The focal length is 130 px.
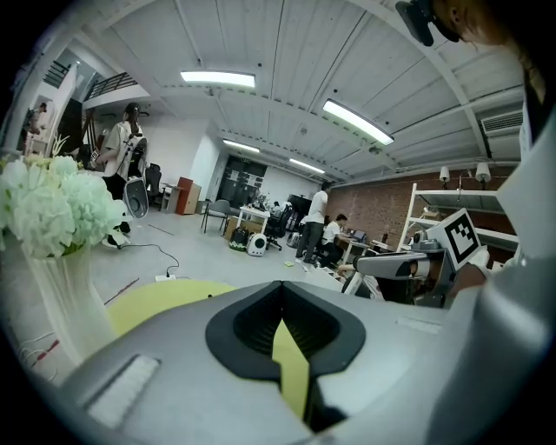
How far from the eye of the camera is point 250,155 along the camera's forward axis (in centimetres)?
439.2

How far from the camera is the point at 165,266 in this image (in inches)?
45.17

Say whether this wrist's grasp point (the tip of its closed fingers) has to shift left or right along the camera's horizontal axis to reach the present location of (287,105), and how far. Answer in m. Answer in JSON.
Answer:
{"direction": "right", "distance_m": 0.159}

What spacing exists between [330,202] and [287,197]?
6.165 feet

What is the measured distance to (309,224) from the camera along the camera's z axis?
2703mm

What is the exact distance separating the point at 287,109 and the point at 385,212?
9.960ft

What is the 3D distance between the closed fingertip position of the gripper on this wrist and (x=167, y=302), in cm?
36.5

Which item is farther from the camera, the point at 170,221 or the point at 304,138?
the point at 304,138

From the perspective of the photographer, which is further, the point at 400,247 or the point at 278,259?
the point at 278,259

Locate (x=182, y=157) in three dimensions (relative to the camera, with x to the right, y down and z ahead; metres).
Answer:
(-2.633, -1.727, 2.938)

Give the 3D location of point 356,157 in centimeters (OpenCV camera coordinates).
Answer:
(206.8, -167.6, 301.4)

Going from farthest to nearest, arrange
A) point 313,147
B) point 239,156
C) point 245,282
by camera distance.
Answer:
1. point 239,156
2. point 313,147
3. point 245,282

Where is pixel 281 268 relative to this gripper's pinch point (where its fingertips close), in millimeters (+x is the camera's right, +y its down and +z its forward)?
(28, 768, 2036)

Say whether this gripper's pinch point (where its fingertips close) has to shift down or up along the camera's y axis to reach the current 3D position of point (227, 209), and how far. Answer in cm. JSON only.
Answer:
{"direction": "up", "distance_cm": 28.0}

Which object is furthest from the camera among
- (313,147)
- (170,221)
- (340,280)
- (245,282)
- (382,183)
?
(313,147)

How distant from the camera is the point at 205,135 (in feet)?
10.059

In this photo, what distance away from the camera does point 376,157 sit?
2.333 meters

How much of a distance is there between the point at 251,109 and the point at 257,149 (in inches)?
50.85

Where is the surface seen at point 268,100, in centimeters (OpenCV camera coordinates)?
(-18.4, -220.8, 191.2)

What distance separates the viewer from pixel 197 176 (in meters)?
3.469

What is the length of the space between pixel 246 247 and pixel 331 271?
150.1 cm

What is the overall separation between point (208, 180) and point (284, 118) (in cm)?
318.3

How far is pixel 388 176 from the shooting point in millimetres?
2536

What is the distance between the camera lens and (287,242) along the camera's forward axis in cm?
376.2

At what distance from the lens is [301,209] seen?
190.27 inches

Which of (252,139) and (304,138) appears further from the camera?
(252,139)

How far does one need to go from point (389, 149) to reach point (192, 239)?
424.0 cm
